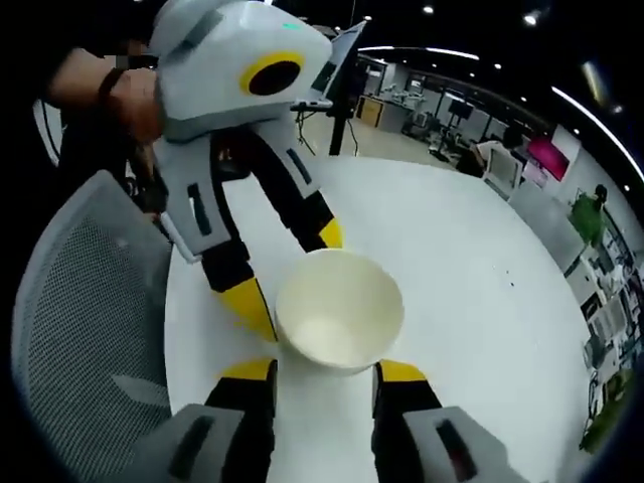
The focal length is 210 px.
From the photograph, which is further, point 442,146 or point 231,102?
point 442,146

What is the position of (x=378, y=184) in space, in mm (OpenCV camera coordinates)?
(131, -173, 467)

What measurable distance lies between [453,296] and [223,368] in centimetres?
32.1

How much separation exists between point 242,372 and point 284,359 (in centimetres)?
11.5

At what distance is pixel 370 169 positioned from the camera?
0.525 metres

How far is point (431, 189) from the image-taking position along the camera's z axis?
52.3 centimetres

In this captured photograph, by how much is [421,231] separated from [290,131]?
32.3 cm

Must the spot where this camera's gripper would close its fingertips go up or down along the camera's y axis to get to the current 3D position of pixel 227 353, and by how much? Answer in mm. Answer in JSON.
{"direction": "down", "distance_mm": 42}

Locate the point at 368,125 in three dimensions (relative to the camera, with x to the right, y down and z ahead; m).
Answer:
(1.006, -2.937, 3.941)

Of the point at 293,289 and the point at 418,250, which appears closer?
the point at 293,289

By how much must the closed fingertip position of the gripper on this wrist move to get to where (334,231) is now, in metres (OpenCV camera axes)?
(-0.003, -0.075, 0.035)

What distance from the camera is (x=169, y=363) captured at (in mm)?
156

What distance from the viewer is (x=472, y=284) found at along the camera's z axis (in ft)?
0.995

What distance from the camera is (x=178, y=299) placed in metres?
0.207

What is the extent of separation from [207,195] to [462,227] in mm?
512

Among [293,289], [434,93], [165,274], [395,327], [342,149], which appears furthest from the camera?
[434,93]

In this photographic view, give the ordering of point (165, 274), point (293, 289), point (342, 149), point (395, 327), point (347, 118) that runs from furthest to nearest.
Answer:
1. point (342, 149)
2. point (347, 118)
3. point (165, 274)
4. point (293, 289)
5. point (395, 327)

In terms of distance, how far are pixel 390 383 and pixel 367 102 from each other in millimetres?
5110

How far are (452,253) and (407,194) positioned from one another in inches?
7.43

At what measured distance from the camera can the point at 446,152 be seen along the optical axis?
3408 millimetres

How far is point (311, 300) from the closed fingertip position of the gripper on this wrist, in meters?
0.034

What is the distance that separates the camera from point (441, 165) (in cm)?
309.4

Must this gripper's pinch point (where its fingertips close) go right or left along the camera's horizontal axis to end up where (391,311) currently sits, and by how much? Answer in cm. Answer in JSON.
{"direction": "right", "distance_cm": 2.8}

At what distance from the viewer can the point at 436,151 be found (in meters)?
3.361

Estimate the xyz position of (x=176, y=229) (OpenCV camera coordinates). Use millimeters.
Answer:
(-74, -14, 87)

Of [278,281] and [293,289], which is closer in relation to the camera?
[293,289]

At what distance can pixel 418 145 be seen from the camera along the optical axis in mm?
3741
